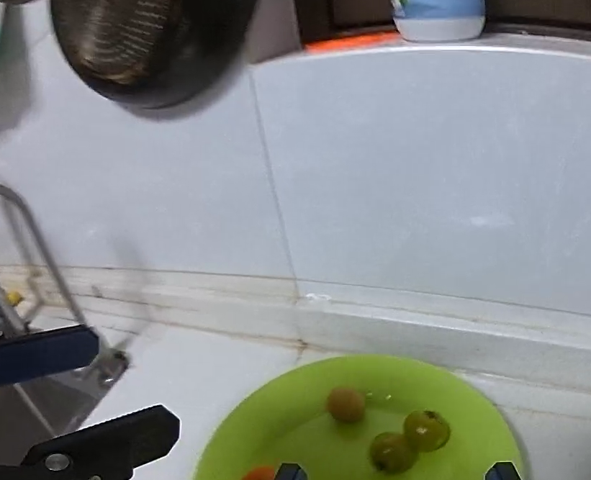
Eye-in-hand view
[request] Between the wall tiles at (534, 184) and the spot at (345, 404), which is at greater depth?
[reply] The spot at (345, 404)
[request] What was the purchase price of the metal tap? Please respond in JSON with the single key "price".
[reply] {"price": "cannot be determined from the photo"}
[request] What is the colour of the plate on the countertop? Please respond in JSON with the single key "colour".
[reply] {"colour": "green"}
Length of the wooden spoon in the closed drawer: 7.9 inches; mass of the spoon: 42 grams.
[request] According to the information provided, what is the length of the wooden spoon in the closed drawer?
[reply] The wooden spoon in the closed drawer is stated to be 7.9 inches long.
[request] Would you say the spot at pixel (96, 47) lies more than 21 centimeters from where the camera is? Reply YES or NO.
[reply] YES
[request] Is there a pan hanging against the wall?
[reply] Yes, a dark pan is hanging against the wall.
